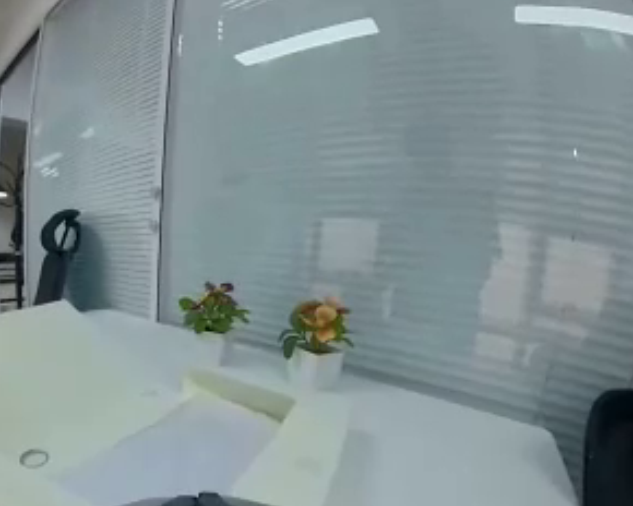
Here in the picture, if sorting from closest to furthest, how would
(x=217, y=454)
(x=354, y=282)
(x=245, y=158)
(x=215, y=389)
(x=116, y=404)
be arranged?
(x=217, y=454), (x=116, y=404), (x=215, y=389), (x=354, y=282), (x=245, y=158)

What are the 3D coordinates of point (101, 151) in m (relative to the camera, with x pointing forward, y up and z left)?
(0.999, 0.396, 0.716)

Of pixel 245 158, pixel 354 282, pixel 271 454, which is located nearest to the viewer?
pixel 271 454

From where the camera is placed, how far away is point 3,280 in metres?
1.727

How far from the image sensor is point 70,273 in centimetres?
105.9

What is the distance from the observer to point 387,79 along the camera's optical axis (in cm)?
64.5

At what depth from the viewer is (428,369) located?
584 mm

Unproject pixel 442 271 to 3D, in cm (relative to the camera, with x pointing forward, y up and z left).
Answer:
(59.5, -2.7, -21.7)

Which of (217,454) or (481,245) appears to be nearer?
(217,454)

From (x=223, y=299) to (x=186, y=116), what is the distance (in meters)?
0.564

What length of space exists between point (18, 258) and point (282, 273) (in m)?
2.345

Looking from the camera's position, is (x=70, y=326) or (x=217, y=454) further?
(x=70, y=326)

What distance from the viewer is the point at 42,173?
3.943 feet

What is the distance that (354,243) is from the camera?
656 millimetres

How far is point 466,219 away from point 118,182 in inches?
37.69

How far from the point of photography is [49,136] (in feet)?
3.894

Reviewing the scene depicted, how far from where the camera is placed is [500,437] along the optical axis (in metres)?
0.427

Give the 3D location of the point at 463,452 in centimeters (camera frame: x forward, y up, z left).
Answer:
(37.4, -23.2, -19.9)

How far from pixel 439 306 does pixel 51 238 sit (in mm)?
1122

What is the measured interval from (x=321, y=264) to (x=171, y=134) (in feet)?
1.866

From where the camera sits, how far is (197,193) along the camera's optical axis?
812 millimetres

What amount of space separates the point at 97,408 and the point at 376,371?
1.614 feet
